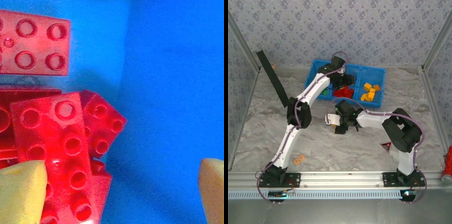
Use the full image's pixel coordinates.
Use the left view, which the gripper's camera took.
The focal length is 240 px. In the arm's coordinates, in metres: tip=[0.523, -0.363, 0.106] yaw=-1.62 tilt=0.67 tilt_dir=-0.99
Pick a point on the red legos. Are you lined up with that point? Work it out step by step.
Red legos: at (0, 43)
Spot straight below the gripper: (90, 151)
Offset right in the image ≈ -0.036 m
Offset up in the image ≈ 0.052 m
Image right, in the arm's axes = (cos(yaw), sin(yaw)) = (cos(-1.62), sin(-1.62)) = (-0.049, -0.999)
Image up, in the arm's axes = (-sin(yaw), cos(yaw)) = (0.999, -0.049)
Move = offset right × image right + offset up × image up = -0.036 × (-0.049, -0.999) + 0.052 × (0.999, -0.049) = (0.054, 0.033) m
Goal = tip + move = (0.523, -0.363) + (0.054, 0.033) = (0.577, -0.330) m
Distance to move = √(0.054² + 0.033²) = 0.063 m
Lined up (within 0.02 m)? 0.063 ≥ 0.02, so no
